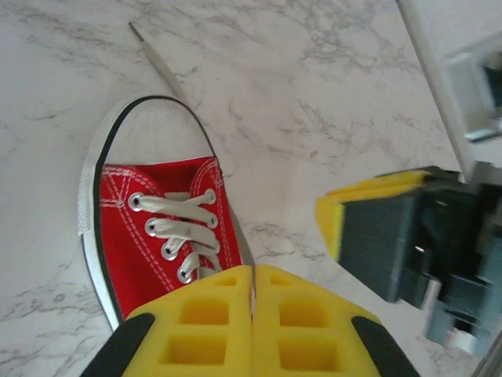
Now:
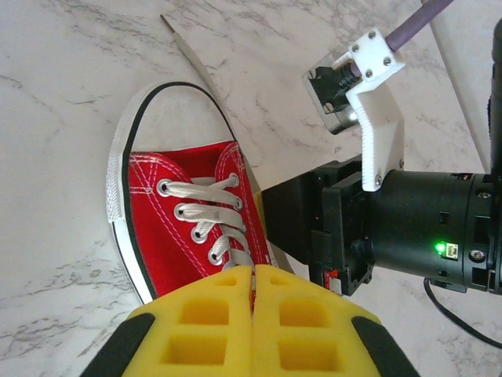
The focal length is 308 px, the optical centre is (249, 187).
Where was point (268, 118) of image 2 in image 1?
[242, 125]
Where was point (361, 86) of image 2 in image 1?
moved
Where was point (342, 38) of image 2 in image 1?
[316, 40]
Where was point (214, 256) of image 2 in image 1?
[183, 274]
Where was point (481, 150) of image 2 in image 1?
[456, 146]
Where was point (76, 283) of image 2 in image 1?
[38, 311]
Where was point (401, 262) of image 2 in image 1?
moved
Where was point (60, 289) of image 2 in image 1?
[19, 318]
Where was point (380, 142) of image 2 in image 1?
moved
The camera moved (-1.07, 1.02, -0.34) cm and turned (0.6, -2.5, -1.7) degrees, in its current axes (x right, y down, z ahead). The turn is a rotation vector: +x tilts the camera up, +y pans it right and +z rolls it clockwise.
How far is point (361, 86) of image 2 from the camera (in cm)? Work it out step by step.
Match in image 1: it moved, so can't triangulate
Depth by eye ≈ 15.0 cm
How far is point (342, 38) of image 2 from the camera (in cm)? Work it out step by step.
Match in image 1: (316, 40)
Lens distortion: small
With the camera's turn undone = (316, 40) rotated by (-0.6, 2.5, 1.7) degrees = (334, 45)
Parallax in x = 334 - 342 = -8 px, too small to triangulate
Depth by eye ≈ 40.6 cm
